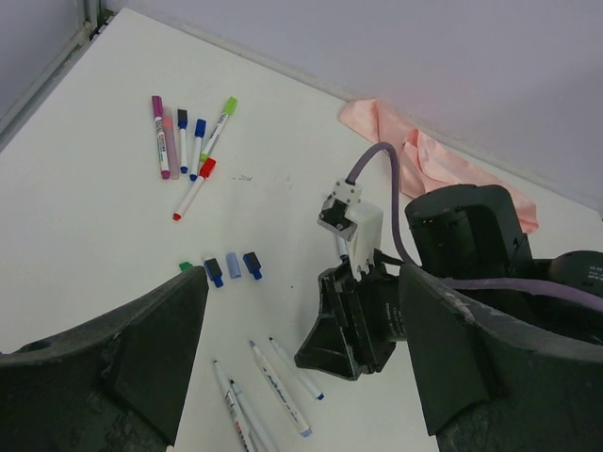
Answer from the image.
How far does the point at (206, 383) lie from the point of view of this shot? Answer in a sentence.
As far as I can tell, the point at (206, 383) is 0.364 m from the camera.

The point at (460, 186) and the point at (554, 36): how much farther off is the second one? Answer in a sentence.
The point at (554, 36) sits deeper in the scene than the point at (460, 186), by 0.310 m.

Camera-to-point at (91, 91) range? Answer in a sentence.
From the viewpoint of this photo, the point at (91, 91) is 0.488 m away.

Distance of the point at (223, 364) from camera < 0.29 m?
no

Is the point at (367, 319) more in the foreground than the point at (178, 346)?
no

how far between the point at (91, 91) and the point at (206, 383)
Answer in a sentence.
The vector from the point at (91, 91) to the point at (206, 383) has a length of 0.406 m.

